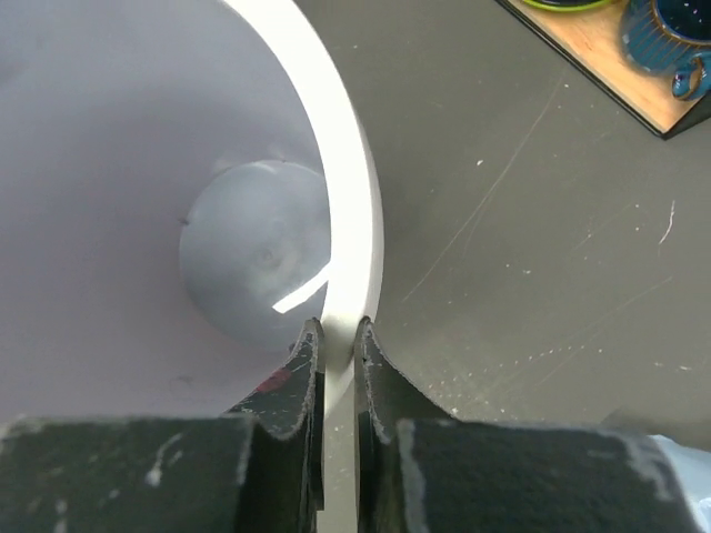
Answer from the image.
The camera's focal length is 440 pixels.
Which way should the camera pan to bring the blue cup seen at [664, 32] to the middle of the frame: right or left? Answer in JSON.
Answer: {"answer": "right"}
To keep clear of the blue cup seen at [664, 32], which way should the gripper head, right or left, from the camera's view? Answer in JSON.
Answer: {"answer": "left"}
Turning the image 90 degrees counterclockwise, in which half would the light-blue trash bag seen at [692, 463] land, bottom or top? Answer in JSON.
Answer: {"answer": "top"}
